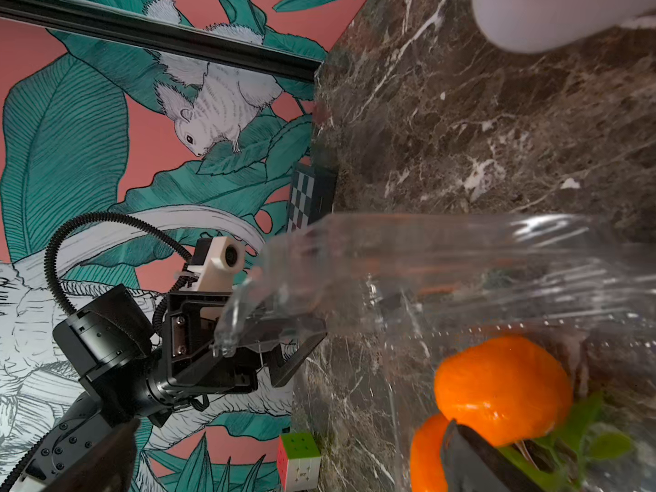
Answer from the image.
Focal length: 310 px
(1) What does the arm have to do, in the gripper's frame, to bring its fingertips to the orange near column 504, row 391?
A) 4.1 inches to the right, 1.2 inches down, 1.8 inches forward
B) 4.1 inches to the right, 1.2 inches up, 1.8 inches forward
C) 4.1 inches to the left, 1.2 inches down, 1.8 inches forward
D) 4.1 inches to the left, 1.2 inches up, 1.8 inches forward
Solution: A)
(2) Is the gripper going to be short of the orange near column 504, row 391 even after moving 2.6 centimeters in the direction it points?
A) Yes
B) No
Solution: A)
